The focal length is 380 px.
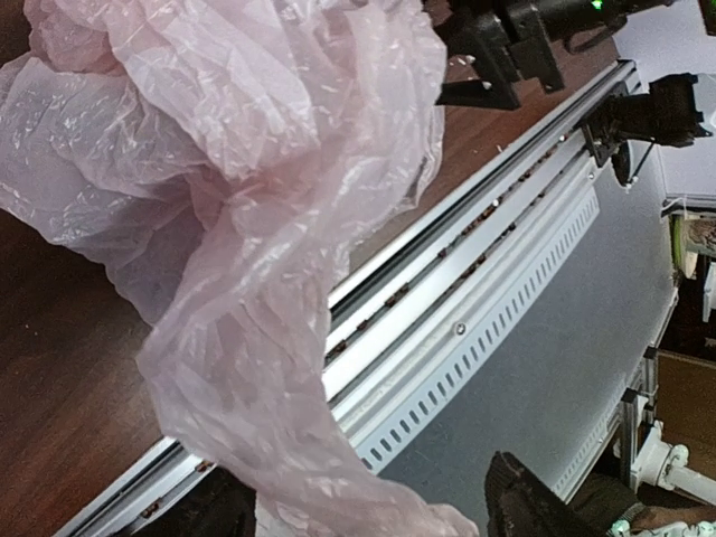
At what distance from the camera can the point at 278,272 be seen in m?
0.09

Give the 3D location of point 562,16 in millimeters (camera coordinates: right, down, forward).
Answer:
(103, -140, 148)

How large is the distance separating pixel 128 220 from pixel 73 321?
0.298ft

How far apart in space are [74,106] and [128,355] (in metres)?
0.15

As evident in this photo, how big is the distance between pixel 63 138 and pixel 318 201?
0.266ft

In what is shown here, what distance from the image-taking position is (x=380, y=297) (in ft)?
0.87

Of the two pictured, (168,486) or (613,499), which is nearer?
(168,486)

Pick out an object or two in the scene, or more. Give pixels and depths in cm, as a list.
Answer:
- bag [257,368]: 8.9 cm

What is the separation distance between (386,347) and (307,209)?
7.51 inches

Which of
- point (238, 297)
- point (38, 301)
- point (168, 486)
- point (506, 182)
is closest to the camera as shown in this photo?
point (238, 297)

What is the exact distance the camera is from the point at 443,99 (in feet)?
0.66

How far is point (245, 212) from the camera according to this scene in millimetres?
97

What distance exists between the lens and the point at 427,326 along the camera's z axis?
0.953 feet

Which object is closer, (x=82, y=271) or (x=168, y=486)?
(x=82, y=271)

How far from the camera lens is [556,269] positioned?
375mm

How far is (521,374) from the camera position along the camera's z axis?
1.195ft

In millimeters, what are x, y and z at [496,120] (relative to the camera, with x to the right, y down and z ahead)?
(117, -145, 308)

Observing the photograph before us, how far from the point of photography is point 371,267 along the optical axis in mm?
260
